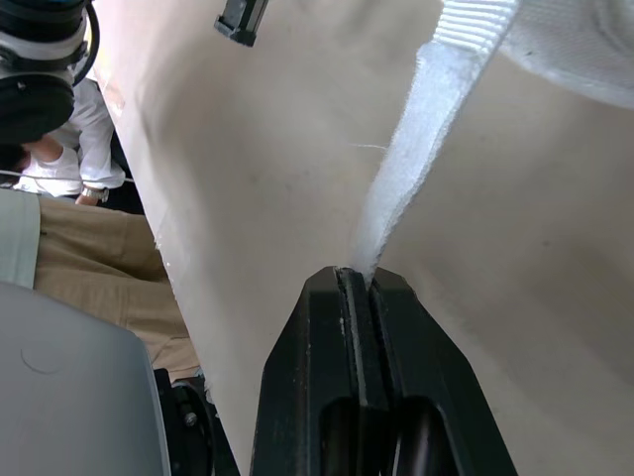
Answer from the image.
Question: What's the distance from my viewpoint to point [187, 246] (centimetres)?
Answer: Roughly 21.7 cm.

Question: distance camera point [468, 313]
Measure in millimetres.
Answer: Roughly 104 mm.

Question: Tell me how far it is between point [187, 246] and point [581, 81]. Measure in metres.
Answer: Roughly 0.190 m.

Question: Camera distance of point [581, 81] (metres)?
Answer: Roughly 0.096 m.

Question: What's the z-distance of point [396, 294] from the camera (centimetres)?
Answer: Roughly 7.4 cm.

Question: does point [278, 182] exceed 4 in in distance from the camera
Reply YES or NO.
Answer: YES.

